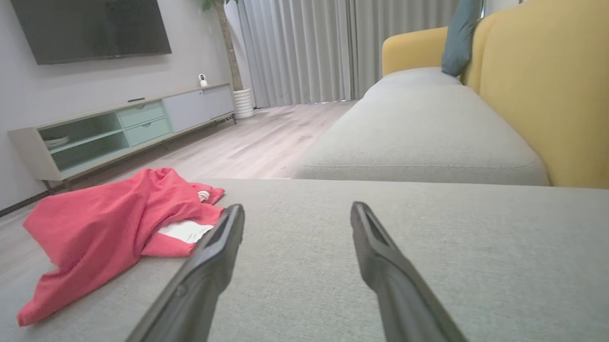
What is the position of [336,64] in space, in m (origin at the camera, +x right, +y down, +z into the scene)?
(0.425, -1.419, 3.655)

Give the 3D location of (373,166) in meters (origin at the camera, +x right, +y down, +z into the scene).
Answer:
(0.158, -0.010, 0.617)

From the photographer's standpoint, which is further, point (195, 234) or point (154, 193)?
point (154, 193)

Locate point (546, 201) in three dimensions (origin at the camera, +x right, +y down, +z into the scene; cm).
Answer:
(29.3, 3.6, 32.1)

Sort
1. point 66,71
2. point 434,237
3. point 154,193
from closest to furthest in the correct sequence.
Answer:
point 434,237 < point 154,193 < point 66,71

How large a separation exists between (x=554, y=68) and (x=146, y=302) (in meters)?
0.836

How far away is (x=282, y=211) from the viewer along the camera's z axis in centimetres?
37.8

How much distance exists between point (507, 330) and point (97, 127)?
2.480 meters

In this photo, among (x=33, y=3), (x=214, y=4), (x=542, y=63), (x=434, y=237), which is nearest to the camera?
(x=434, y=237)

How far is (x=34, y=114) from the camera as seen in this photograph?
5.748 feet

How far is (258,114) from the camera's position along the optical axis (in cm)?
372.0

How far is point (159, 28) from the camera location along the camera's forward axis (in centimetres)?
258.6

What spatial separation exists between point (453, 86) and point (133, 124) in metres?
2.242

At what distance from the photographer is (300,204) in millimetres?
391

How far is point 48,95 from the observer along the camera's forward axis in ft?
6.005

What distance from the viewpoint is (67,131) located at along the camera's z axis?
174.7 centimetres

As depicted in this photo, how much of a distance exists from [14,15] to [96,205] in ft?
7.800

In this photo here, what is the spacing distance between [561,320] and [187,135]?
337.0cm

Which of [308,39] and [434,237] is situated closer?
[434,237]

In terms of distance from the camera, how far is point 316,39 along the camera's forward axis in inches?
143.54

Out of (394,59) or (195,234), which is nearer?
(195,234)

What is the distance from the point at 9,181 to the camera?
162.1 cm

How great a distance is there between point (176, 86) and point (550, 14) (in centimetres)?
303.2
